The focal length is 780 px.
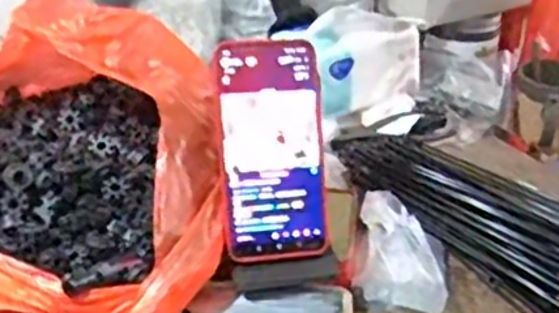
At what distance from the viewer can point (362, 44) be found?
2.784ft

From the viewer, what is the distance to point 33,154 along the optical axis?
0.609 m

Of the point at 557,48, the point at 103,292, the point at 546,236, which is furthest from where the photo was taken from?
the point at 557,48

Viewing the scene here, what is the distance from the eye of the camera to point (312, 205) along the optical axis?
0.600 m

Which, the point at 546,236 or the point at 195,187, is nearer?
the point at 195,187

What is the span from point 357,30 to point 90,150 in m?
0.341

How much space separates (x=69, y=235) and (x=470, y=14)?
592mm

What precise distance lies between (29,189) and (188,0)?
315 mm

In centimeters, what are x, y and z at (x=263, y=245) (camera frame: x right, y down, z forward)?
(-1.2, 6.8, 59.6)

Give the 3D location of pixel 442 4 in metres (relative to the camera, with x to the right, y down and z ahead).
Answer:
(0.196, -0.183, 0.922)

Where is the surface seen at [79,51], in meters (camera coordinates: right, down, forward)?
(-0.149, -0.079, 0.609)

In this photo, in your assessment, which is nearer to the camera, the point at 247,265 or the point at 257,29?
the point at 247,265

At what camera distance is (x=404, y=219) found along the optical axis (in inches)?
24.98

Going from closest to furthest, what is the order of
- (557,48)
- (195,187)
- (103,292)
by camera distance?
(103,292)
(195,187)
(557,48)

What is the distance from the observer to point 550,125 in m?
0.925

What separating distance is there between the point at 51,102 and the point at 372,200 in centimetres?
29.0

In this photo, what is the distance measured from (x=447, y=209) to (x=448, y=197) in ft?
0.054

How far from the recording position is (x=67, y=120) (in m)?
0.679

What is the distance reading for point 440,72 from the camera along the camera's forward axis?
0.908 m

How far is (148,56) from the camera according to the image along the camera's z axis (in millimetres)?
628

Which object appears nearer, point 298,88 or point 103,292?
point 103,292

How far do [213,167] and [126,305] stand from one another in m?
0.126

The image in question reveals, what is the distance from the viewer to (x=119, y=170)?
0.622 metres
